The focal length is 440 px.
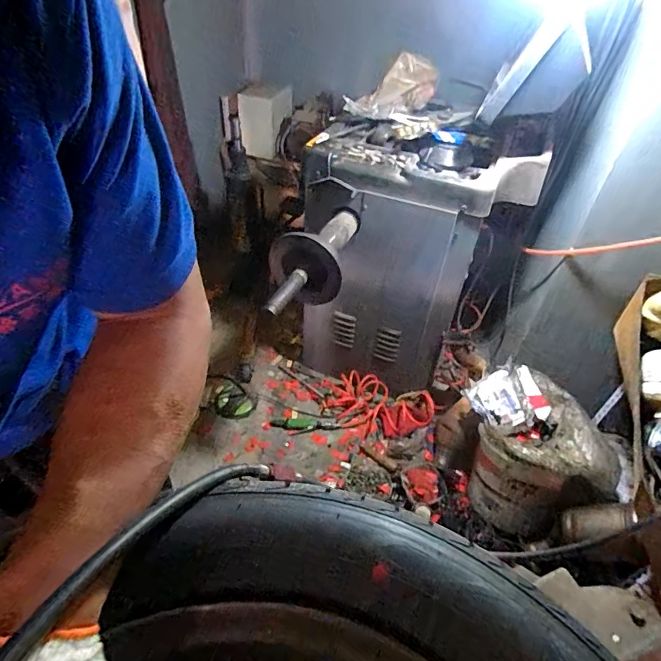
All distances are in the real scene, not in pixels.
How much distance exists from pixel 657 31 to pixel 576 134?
280 millimetres

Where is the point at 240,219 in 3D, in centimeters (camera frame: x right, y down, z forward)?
(-37.1, -45.3, 179.8)

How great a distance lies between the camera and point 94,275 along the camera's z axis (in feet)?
0.953

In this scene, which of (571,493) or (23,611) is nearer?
(23,611)

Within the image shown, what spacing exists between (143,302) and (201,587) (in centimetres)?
19.6

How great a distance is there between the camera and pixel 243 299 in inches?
72.66

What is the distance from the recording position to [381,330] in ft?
4.480

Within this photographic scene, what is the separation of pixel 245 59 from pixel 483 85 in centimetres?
120.0

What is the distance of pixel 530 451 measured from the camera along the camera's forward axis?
107.4cm

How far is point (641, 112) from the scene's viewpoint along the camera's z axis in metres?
1.250

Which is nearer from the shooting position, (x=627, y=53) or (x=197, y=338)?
(x=197, y=338)

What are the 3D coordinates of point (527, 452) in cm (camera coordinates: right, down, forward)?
(48.1, 29.9, 107.3)

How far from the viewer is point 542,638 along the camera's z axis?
0.878 feet

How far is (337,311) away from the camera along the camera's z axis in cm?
139.2

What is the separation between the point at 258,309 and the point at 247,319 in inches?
2.85

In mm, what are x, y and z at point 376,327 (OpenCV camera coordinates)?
(143, -8, 1369)

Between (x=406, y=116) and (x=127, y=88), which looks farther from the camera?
(x=406, y=116)

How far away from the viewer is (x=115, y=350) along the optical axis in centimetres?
31.1

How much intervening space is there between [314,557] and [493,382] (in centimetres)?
102.5

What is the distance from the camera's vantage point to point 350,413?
150.8 cm

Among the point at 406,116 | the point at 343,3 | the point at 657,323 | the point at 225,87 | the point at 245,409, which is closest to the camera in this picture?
the point at 657,323

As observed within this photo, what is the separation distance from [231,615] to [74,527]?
112 mm

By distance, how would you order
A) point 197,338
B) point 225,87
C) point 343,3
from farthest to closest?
point 225,87
point 343,3
point 197,338
